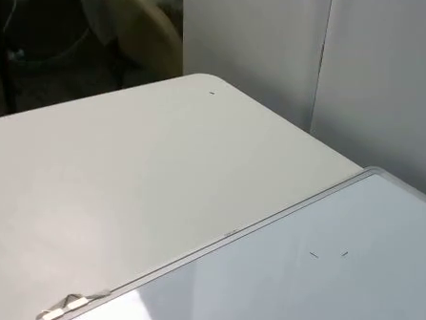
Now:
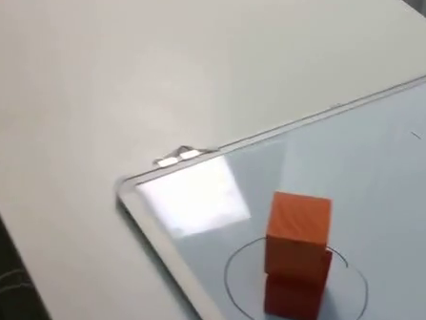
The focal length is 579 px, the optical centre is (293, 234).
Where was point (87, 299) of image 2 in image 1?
out of view
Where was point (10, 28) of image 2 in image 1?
out of view
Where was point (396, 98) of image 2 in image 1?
[292, 219]
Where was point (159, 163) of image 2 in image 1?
[44, 318]
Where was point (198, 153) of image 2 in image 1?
[87, 300]
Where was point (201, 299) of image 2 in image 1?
out of view
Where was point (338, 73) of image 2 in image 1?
[233, 197]
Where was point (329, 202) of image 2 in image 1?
out of view
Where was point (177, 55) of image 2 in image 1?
[64, 195]
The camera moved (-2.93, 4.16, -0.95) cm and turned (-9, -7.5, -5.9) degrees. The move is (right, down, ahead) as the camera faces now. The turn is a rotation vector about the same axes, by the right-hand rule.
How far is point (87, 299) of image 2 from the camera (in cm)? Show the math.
Same point in image 1: out of view, so can't triangulate
Depth ≈ 51.9 cm
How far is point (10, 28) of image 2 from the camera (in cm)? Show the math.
Same point in image 1: out of view, so can't triangulate
Depth ≈ 77.3 cm
